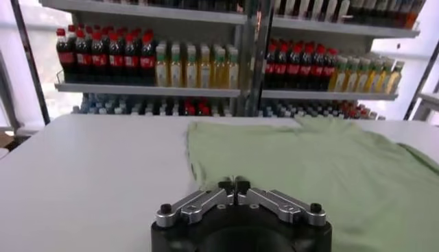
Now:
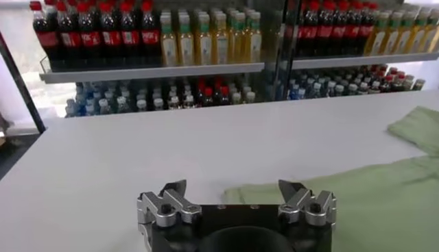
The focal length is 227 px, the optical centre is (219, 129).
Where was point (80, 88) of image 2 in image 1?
[86, 98]
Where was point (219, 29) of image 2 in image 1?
[203, 61]
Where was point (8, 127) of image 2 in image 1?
[19, 127]
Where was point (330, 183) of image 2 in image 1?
[229, 165]
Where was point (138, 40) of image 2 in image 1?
[136, 64]
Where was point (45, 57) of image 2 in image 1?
[61, 71]
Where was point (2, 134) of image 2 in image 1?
[12, 133]
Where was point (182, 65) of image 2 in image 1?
[171, 86]
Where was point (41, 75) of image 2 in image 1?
[56, 85]
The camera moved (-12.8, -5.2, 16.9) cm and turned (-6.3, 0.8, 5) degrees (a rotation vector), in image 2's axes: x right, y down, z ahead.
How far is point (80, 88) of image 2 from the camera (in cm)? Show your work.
Match in image 1: (86, 98)
Lens distortion: small
With the camera's turn undone = (86, 98) rotated by (6.3, -0.8, -5) degrees = (76, 84)
Parallax in x = 76 - 80 = -4 px, too small to triangulate
Depth by eye ≈ 107.3 cm
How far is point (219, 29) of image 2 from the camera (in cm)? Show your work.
Match in image 1: (203, 61)
Lens distortion: small
With the camera's turn undone = (203, 61) rotated by (6.3, -0.8, -5) degrees = (192, 35)
Parallax in x = 192 - 219 = -27 px
Pixels from centre = 192 - 219 = -27 px
Depth = (focal length · move right - pixels from centre · move ahead) / parallax = (227 · (-12.8) - (-27) · 16.9) / (-27) = (-2905.6 - (-456.3)) / (-27) = -2449.3 / (-27) = 90.7 cm
